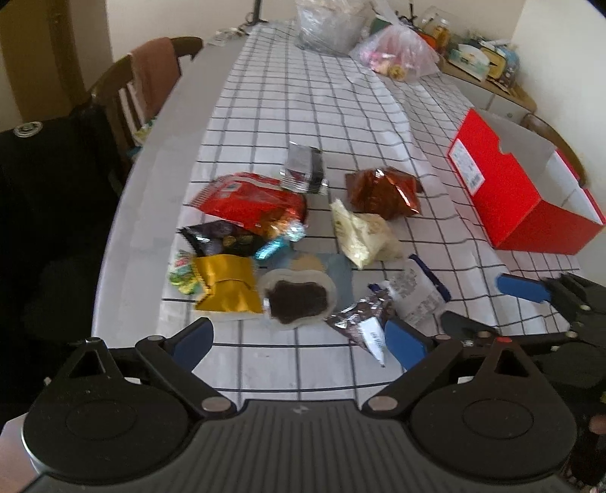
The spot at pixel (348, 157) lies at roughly 15.1 inches from the camera.
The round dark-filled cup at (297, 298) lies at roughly 9.3 inches from the camera.
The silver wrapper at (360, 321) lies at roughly 8.7 inches from the camera.
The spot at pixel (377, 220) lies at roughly 10.4 inches from the camera.
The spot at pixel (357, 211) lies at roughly 12.8 inches from the camera.
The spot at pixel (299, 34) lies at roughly 25.3 inches from the camera.
